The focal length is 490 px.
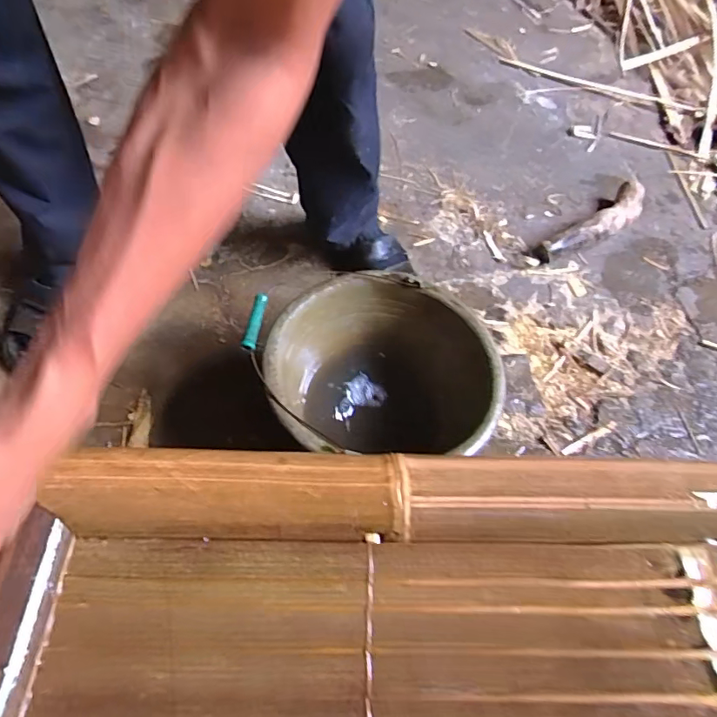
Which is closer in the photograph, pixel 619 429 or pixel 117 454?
pixel 117 454

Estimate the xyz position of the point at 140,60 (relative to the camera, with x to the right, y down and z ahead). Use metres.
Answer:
(-0.531, -0.726, 1.196)

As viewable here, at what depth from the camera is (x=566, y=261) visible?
0.989 metres

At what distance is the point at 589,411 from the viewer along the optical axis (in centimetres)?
81.8

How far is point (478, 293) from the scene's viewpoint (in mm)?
915

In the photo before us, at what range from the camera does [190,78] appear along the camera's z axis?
249 millimetres

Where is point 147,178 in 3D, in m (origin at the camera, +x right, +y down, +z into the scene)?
(-0.107, -0.091, 0.249)

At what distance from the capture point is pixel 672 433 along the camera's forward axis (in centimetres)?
79.8

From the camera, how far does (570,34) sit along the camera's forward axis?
1500 millimetres

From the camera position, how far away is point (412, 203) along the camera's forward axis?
1023 millimetres

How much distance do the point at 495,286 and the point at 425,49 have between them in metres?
0.849

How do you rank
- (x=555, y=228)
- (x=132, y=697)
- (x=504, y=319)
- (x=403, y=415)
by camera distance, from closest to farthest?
(x=132, y=697) < (x=403, y=415) < (x=504, y=319) < (x=555, y=228)

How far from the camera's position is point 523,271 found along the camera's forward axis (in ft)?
3.130

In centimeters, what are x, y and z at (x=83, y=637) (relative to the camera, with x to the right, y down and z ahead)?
(-17.1, 17.4, 30.6)

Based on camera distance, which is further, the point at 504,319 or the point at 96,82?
the point at 96,82

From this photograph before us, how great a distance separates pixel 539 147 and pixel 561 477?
3.417 ft

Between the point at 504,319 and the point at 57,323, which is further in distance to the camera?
the point at 504,319

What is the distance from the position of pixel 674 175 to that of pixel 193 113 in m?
1.333

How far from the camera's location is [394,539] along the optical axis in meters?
0.341

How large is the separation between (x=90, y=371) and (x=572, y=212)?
41.09 inches

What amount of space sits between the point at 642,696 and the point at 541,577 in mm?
84

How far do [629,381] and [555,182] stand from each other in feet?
1.653

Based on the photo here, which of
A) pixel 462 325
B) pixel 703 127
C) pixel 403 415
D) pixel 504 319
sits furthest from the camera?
pixel 703 127
